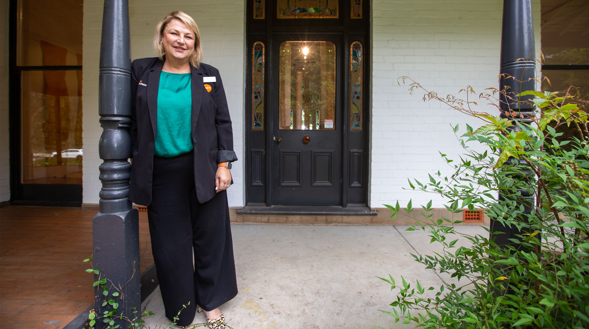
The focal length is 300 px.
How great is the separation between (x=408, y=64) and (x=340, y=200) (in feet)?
6.70

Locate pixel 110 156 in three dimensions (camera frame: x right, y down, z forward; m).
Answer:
(-1.04, -0.05, 1.69)

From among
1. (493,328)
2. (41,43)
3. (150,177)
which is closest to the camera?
(493,328)

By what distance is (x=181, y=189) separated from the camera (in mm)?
1798

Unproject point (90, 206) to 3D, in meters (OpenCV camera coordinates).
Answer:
(-2.94, 0.60, 4.31)

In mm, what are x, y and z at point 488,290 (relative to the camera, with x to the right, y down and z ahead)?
(1041, 674, 1600)

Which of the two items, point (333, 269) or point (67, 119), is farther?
point (67, 119)

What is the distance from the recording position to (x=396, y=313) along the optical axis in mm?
1352

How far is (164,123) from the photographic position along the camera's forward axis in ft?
5.58

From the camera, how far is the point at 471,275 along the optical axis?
86.1 inches

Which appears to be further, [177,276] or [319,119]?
[319,119]

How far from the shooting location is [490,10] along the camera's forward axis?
386 cm

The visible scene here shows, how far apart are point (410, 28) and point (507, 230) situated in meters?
3.06

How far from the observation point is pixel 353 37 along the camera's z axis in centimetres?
412

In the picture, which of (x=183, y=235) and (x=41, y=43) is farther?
(x=41, y=43)

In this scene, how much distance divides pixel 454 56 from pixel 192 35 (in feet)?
11.4

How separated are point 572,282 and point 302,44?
12.9ft

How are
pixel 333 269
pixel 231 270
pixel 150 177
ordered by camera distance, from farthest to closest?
pixel 333 269 → pixel 231 270 → pixel 150 177

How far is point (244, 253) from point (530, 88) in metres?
2.63

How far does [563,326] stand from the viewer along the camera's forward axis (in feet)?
3.35

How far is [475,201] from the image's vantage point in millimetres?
1338

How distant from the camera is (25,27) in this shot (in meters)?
4.65

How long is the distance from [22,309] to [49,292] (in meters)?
0.21
